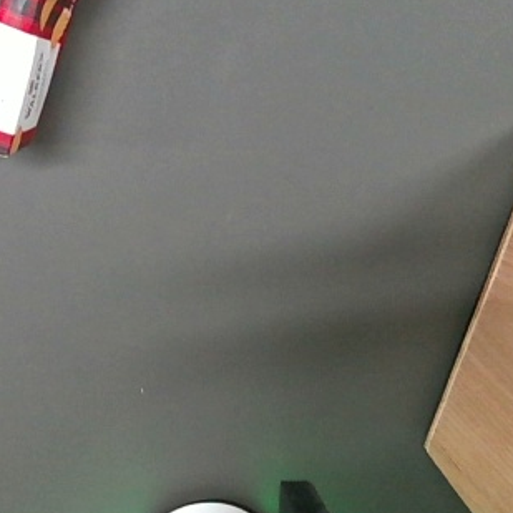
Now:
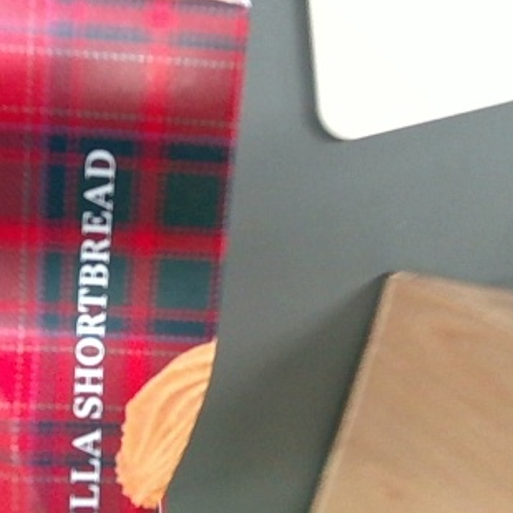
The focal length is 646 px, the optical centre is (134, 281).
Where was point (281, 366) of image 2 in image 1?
[414, 212]
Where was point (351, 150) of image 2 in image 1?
out of view
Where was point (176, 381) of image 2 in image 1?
moved
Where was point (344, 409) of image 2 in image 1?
[488, 272]
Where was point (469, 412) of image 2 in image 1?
out of view
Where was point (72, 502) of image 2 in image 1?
moved
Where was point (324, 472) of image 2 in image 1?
[461, 344]
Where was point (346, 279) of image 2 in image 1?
[495, 115]
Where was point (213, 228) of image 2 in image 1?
moved
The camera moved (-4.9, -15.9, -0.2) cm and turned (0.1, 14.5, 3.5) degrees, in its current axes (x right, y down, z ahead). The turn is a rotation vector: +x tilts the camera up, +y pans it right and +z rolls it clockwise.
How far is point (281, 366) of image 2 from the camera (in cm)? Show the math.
Same point in image 1: (414, 212)
Lens distortion: small
Without the rotation = (414, 212) rotated by (-0.1, -14.5, -3.5) degrees = (231, 207)
Shift in y = 207 - 366 = -159 px
Pixels from centre = 207 - 281 = -74 px
Depth = (focal length · move down - pixels from centre · move ahead) / shift = (646 · (-15.9) - (-74) · (-0.2)) / (-159) = (-10271.4 - 14.8) / (-159) = -10286.2 / (-159) = 64.7 cm
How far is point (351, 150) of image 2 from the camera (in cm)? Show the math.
Same point in image 1: out of view, so can't triangulate
Estimated depth ≈ 58.8 cm
